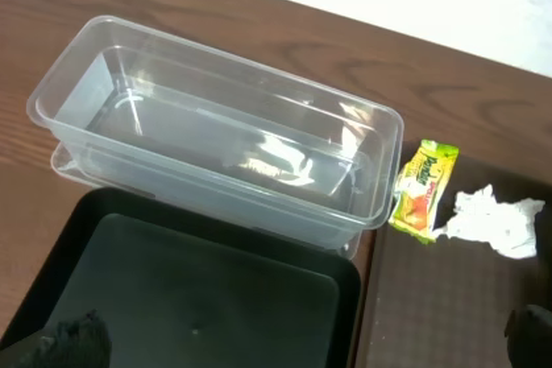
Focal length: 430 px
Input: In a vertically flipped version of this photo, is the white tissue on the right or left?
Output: Right
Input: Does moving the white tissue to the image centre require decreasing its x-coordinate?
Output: Yes
